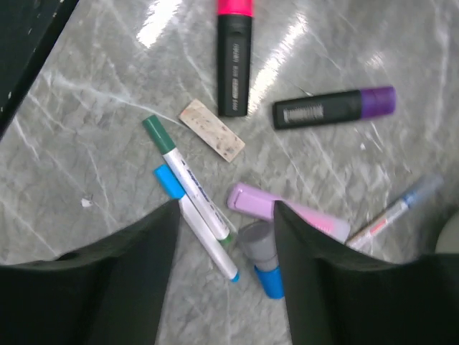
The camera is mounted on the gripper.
Query: I'm curious how wide the purple highlighter at <366, 103> is. Give it in centimetres. Answer in JSON.
Result: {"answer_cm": 2.4}
Query: If you measured the purple highlighter at <366, 103> with a tape, what would you get along its longest side, in centimetres? Answer in JSON.
Result: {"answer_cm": 10.7}
Query: Let me know the depth of the purple highlighter at <366, 103>. Give it in centimetres. Answer in JSON.
Result: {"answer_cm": 23.4}
